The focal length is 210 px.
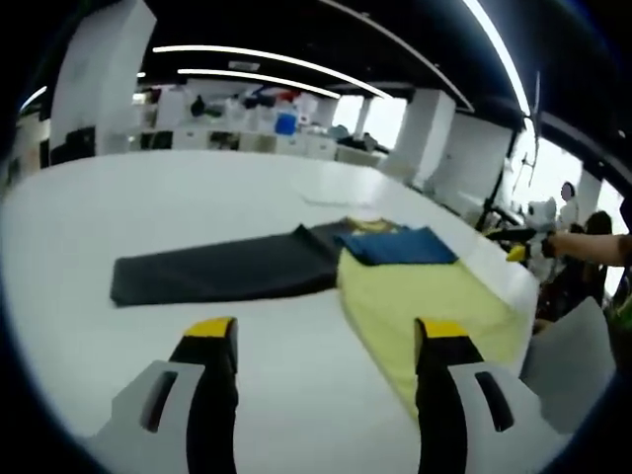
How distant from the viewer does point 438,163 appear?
4.01 m

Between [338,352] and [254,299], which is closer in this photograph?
[338,352]

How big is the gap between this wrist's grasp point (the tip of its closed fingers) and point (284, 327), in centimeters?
10.0

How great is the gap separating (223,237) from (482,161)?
5140 millimetres

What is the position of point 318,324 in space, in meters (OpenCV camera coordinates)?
(-0.006, 0.101, 0.217)

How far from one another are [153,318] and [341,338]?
206 mm

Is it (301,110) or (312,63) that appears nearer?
(312,63)

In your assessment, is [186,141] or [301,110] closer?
[186,141]

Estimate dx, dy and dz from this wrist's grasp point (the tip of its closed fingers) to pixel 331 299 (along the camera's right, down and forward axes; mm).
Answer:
(12, 33, 131)

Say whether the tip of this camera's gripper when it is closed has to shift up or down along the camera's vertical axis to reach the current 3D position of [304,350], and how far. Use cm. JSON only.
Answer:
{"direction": "down", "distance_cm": 6.5}

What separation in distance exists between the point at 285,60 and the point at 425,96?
325.9 cm

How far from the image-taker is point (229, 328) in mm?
90

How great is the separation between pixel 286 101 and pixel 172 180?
6043 millimetres

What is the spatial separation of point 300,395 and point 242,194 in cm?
43.9

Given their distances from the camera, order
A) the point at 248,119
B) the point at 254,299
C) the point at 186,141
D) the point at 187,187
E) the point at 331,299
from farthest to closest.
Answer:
the point at 248,119 → the point at 186,141 → the point at 187,187 → the point at 331,299 → the point at 254,299

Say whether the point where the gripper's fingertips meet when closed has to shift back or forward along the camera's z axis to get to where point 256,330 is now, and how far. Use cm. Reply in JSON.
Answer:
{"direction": "forward", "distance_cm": 6.5}

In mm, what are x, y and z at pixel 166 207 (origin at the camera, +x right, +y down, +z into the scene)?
(-314, -50, 330)

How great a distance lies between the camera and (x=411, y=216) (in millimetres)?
642

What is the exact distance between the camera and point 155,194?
36.4cm

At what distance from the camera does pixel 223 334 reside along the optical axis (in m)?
0.08

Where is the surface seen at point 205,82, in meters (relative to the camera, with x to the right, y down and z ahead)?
(-3.420, -4.359, 4.176)

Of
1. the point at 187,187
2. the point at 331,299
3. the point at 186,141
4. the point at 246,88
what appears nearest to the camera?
the point at 331,299

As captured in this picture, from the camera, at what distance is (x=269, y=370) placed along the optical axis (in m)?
0.15

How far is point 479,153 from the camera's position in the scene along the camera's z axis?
352.6 cm

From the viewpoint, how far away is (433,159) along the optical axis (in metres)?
3.86

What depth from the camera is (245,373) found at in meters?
0.14

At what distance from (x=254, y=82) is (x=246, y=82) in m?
0.24
